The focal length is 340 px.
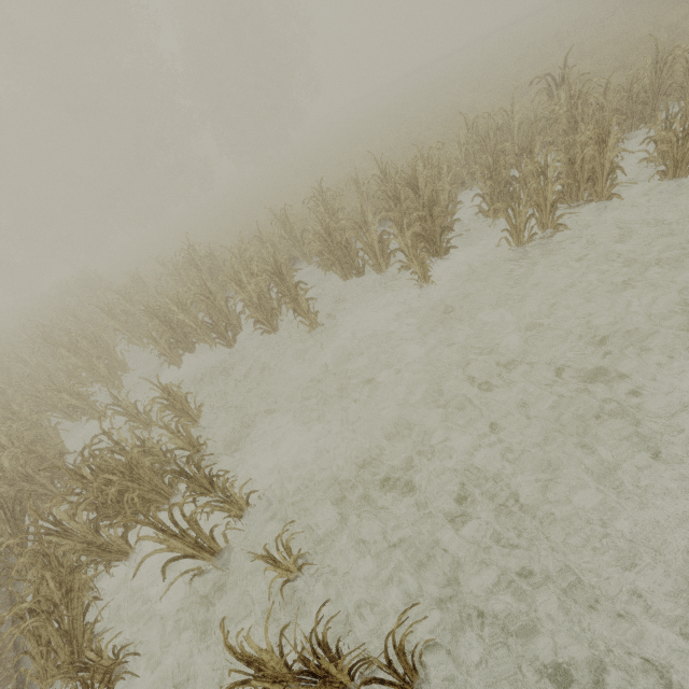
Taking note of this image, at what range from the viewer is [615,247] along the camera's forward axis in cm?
601

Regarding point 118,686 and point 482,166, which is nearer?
point 118,686

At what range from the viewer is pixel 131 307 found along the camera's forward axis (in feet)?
36.2

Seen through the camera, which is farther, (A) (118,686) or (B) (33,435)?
(B) (33,435)

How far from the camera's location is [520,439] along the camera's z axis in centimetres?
430

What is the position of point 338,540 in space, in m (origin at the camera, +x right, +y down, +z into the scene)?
(-0.07, 2.47, 4.34)

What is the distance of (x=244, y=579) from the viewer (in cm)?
448

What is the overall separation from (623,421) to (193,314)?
8.36m

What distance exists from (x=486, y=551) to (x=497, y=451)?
3.87ft

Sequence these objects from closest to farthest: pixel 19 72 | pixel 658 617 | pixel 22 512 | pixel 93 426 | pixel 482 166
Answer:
pixel 658 617
pixel 22 512
pixel 482 166
pixel 93 426
pixel 19 72

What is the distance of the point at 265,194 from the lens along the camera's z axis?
21094mm

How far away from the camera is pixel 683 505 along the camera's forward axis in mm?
3195

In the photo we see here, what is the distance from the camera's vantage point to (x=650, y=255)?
5566 mm

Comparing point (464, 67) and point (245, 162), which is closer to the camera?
point (464, 67)

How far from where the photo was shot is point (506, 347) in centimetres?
547

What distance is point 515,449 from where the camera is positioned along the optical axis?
424 centimetres

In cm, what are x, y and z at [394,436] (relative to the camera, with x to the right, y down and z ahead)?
(75, 137, 514)

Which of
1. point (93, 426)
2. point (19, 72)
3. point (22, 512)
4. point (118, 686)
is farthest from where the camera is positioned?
point (19, 72)

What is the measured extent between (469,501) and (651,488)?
5.69 ft
